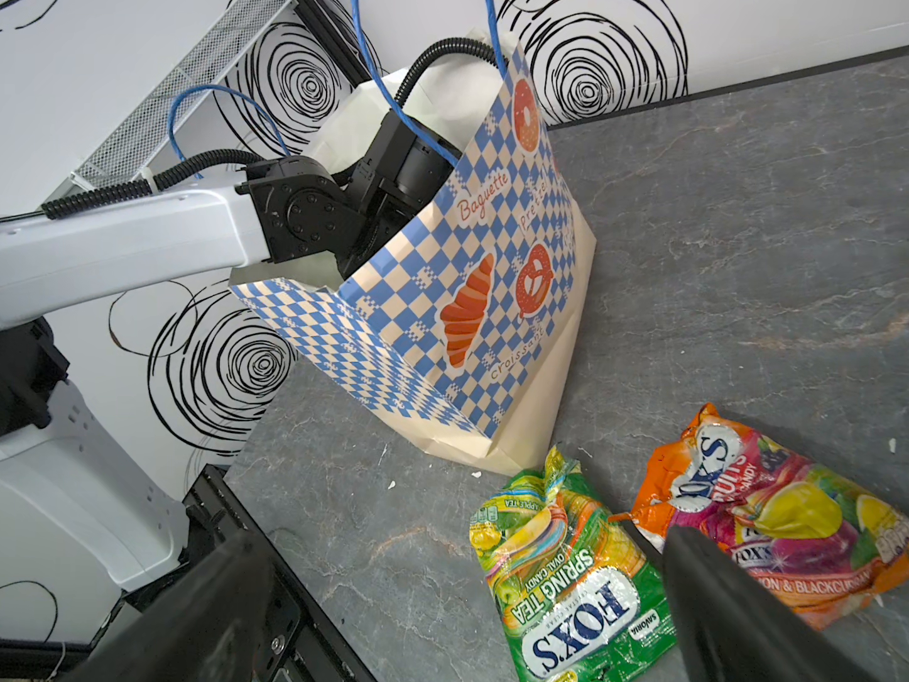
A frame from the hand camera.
<question>Pushed sideways the short way to the frame's border, which border does the orange packet located at (789, 522) hit, left or right?</question>
<answer>right</answer>
<question>To give the orange packet located at (789, 522) more sideways clearance from the green packet located at (566, 579), which way should the orange packet located at (789, 522) be slid in the image, left or right?</question>
<answer>right</answer>
